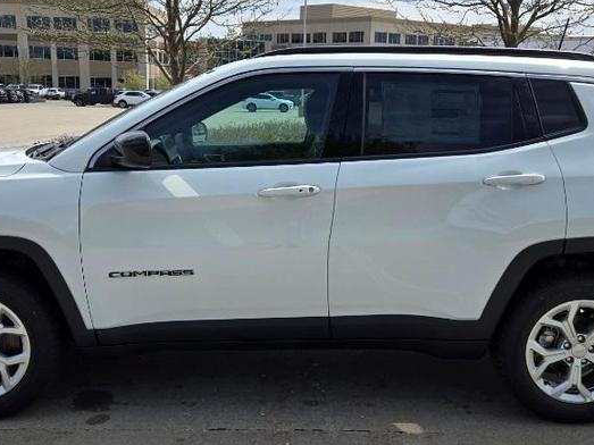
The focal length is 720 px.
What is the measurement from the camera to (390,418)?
12.4 feet

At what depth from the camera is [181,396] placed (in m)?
4.01

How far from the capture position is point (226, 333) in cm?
358

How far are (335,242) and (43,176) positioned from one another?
1.45 m

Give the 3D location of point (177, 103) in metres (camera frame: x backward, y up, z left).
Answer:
(-3.59, 0.59, 0.59)

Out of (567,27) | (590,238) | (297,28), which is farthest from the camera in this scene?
(297,28)

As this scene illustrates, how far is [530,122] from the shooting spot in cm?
363

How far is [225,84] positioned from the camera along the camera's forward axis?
363 centimetres

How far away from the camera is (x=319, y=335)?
3.61m

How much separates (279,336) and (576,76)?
1993 mm

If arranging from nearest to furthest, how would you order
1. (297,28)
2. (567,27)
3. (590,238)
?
(590,238) < (567,27) < (297,28)

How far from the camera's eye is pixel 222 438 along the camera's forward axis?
3.51 meters

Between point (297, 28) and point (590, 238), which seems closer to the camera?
point (590, 238)

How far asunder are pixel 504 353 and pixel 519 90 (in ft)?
4.36

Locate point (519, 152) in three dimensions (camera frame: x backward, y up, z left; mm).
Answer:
(-3569, 341, -1090)

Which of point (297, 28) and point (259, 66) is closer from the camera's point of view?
point (259, 66)

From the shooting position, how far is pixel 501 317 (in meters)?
3.67

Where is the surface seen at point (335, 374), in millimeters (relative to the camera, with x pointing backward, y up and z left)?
(-4348, -914, -232)

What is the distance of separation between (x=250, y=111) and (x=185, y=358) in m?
1.77

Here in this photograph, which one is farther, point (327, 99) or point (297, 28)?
point (297, 28)

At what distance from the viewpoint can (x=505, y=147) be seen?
3591mm

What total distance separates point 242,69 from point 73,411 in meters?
2.00

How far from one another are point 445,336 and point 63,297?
191 cm
